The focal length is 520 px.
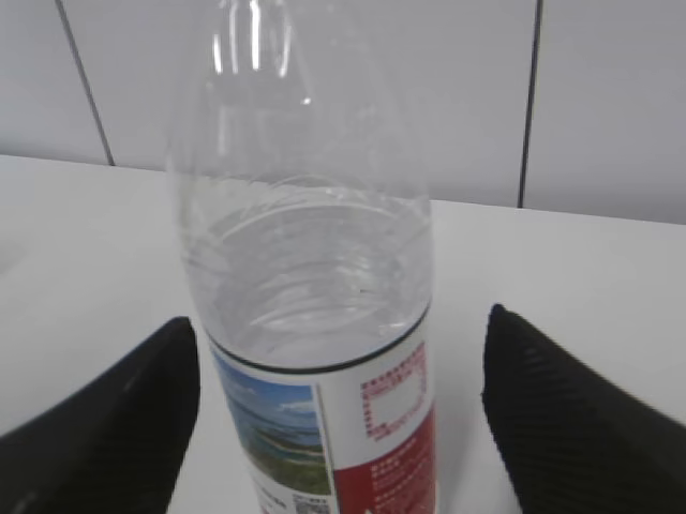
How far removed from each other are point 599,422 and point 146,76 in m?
0.502

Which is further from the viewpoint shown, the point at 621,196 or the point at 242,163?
the point at 242,163

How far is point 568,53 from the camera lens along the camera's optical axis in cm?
37.0

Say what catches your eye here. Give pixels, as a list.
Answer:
- bottle (312, 290)

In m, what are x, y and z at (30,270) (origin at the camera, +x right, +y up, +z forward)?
(-0.227, -0.024, 0.382)

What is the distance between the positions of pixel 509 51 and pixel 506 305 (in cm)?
18.7

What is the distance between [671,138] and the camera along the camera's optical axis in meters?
0.379

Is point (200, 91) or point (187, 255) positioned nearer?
point (187, 255)

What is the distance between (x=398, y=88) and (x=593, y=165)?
0.530 feet

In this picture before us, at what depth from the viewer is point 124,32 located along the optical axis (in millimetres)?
473

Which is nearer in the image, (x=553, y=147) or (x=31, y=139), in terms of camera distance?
(x=553, y=147)

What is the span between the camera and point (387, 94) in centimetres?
42.6

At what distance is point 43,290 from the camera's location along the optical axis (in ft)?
1.178

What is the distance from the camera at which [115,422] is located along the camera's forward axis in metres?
0.078

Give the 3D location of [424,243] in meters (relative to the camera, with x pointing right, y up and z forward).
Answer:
(0.056, -0.004, 0.372)

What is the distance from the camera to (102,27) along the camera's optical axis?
47.8 cm

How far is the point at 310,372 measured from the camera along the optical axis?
0.356 ft

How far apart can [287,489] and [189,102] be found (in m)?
0.429
